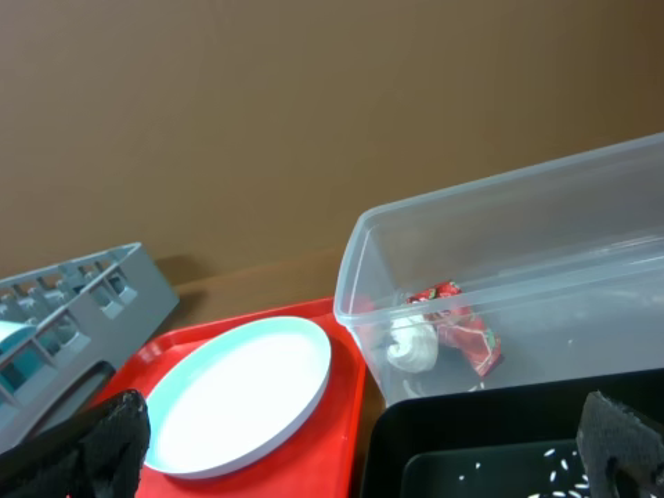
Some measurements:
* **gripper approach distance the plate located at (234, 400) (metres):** 0.240
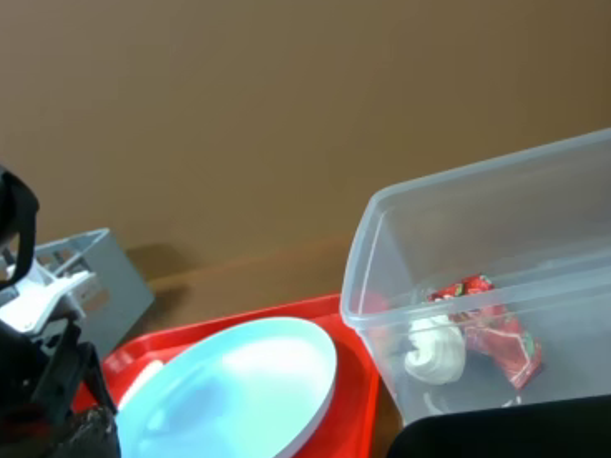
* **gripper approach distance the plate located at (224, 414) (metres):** 0.245
